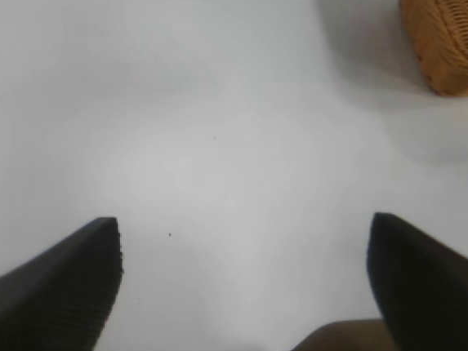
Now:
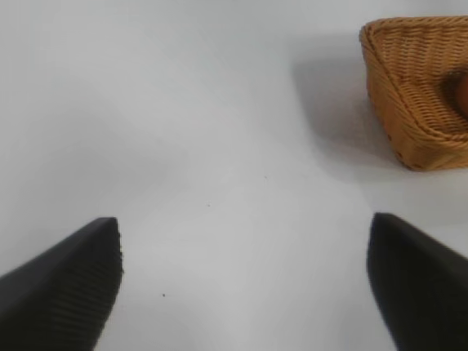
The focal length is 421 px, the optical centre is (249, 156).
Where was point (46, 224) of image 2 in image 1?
[41, 155]
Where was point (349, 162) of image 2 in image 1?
[372, 86]
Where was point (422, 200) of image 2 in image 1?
[449, 131]
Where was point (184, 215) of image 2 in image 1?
[189, 148]
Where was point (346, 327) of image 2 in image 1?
[358, 268]
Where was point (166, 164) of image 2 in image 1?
[167, 88]
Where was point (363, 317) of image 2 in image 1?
hidden
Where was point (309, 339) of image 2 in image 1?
[319, 280]
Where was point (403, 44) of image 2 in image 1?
out of view
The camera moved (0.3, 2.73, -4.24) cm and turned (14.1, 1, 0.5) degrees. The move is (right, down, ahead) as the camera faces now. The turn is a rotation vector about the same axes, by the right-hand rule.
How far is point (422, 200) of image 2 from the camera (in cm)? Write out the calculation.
In image 1: (449, 131)
Lens distortion: small
With the camera's turn undone = (449, 131) rotated by (-14.1, -1, -0.5) degrees = (443, 234)
Disparity in y = 234 - 200 = 34 px
Pixels from centre = 234 - 156 = 78 px
Depth = (focal length × move down - pixels from centre × move ahead) / disparity = (421 × 2.73 - 78 × (-4.24)) / 34 = (1149.33 - (-330.72)) / 34 = 1480.05 / 34 = 43.5 cm
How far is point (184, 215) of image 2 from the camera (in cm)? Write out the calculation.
In image 1: (189, 148)
Lens distortion: small
With the camera's turn undone = (189, 148) rotated by (-14.1, -1, -0.5) degrees = (180, 254)
Disparity in y = 254 - 215 = 39 px
Pixels from centre = 254 - 156 = 98 px
Depth = (focal length × move down - pixels from centre × move ahead) / disparity = (421 × 2.73 - 98 × (-4.24)) / 39 = (1149.33 - (-415.52)) / 39 = 1564.85 / 39 = 40.1 cm
